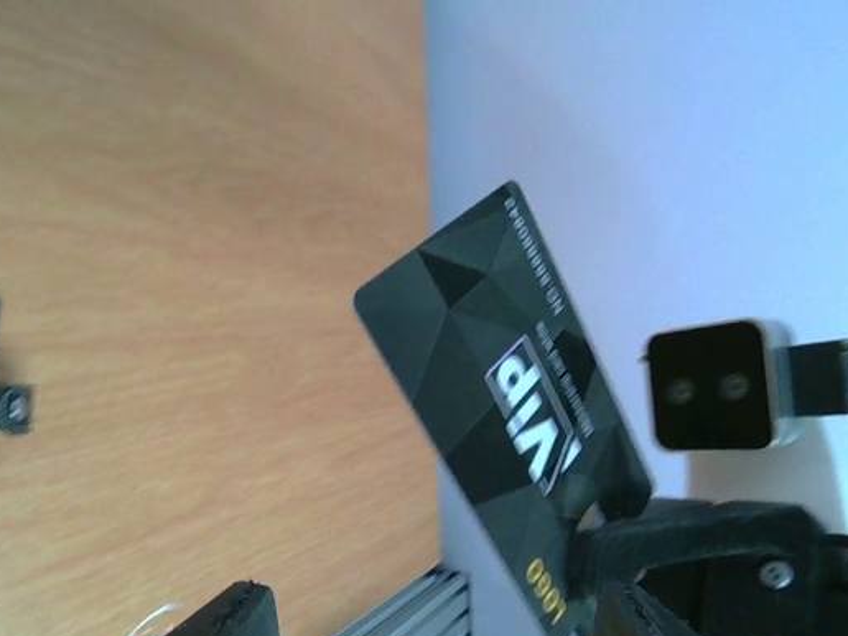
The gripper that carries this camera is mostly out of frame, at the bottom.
- Please estimate how far the black Vip card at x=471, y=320 lies ahead of the gripper tips along its pointing axis. Measure in centimeters.
- 4.7 centimeters
- What two moves in the plane perpendicular to the gripper's axis would put the TCP in line with the black Vip card? Measure in centimeters.
- Right by 0.6 centimeters, up by 3.0 centimeters
